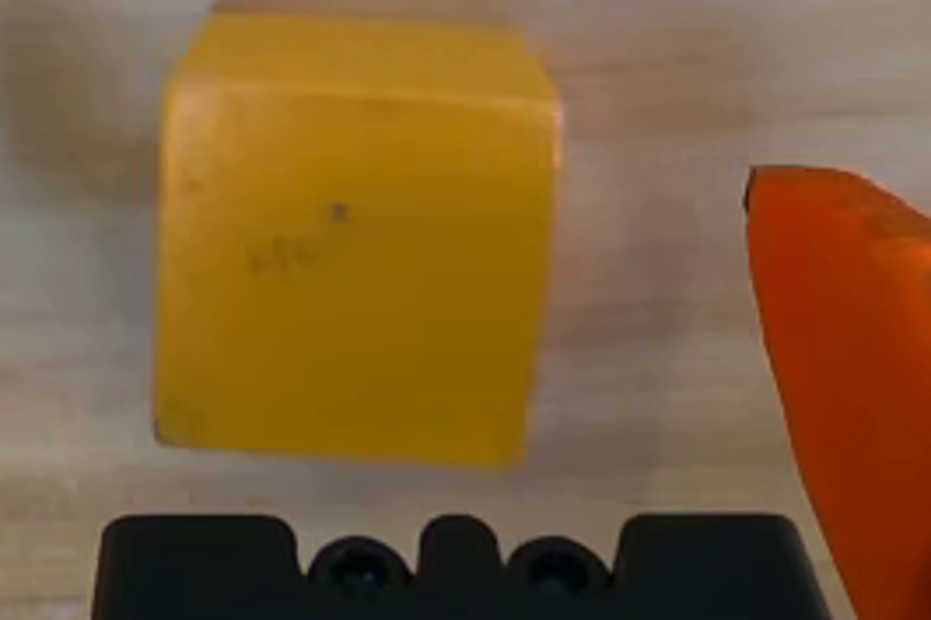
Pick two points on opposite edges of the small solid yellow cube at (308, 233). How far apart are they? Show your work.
Physical size ≈ 3.9 cm
Opposite edges: (156, 224), (551, 249)
Size in pixels = √((551 − 156)² + (249 − 224)²) = 396 px
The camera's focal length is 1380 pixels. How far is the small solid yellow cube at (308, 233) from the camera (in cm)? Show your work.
Depth = focal length × physical size ÷ size in pixels = 1380 × 3.9 ÷ 396 = 13.6 cm
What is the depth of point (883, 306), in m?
0.12
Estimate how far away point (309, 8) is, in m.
0.17
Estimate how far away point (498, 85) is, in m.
0.14
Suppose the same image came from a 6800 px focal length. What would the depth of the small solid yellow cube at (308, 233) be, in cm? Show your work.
Depth = focal length × physical size ÷ size in pixels = 6800 × 3.9 ÷ 396 = 67.0 cm
